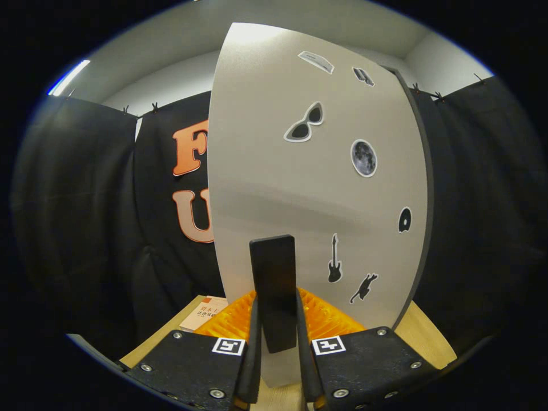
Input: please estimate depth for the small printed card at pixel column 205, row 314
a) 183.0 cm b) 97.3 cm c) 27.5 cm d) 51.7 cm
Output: d
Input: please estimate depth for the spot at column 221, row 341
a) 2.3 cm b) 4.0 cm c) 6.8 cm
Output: c
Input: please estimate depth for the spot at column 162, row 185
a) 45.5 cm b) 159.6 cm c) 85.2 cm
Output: c
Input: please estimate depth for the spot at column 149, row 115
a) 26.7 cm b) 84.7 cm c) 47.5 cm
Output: b
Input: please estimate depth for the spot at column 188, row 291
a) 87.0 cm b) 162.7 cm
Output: a
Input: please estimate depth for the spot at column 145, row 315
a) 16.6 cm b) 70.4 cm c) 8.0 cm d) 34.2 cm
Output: b
